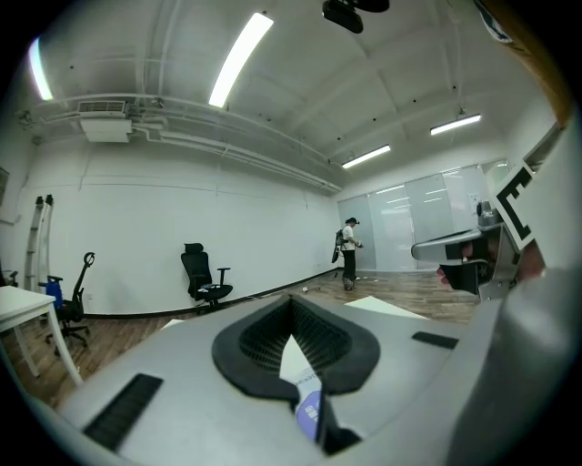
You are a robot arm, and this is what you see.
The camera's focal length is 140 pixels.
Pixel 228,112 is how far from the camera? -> In camera coordinates, pixel 228,112 has a depth of 4.8 ft.
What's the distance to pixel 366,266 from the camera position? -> Pixel 366,266 appears at a camera distance of 12.8 ft.
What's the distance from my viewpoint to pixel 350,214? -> From the lens, pixel 350,214 is about 14.2 ft away.
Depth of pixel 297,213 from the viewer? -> In camera coordinates, pixel 297,213 has a depth of 12.0 ft.
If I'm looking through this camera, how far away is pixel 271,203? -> In this image, the depth of pixel 271,203 is roughly 10.3 ft.
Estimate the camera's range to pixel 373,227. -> Looking through the camera, pixel 373,227 is about 12.3 ft away.
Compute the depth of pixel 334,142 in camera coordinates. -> Looking through the camera, pixel 334,142 is about 11.1 ft away.
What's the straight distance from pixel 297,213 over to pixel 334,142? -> A straight line from pixel 297,213 to pixel 334,142 would be 7.5 ft long.
